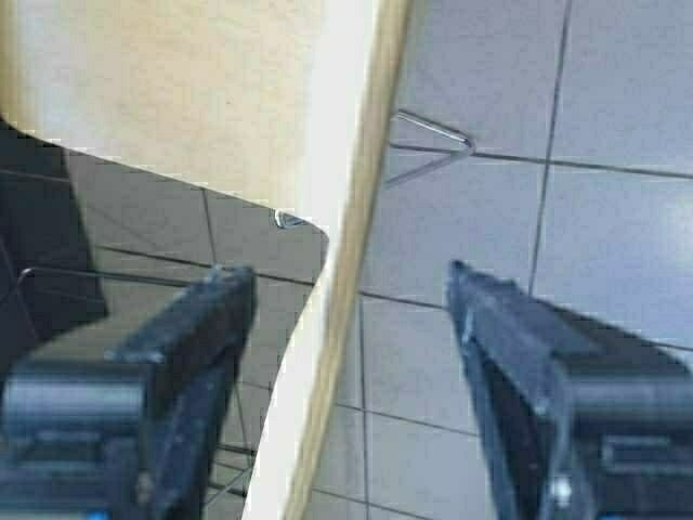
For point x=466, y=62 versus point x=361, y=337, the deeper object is point x=361, y=337.
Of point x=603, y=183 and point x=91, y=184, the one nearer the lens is point x=603, y=183.
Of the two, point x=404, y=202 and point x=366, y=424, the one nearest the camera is point x=404, y=202.
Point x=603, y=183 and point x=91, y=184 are 88.1 cm apart.
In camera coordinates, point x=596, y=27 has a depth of 94.3 cm.
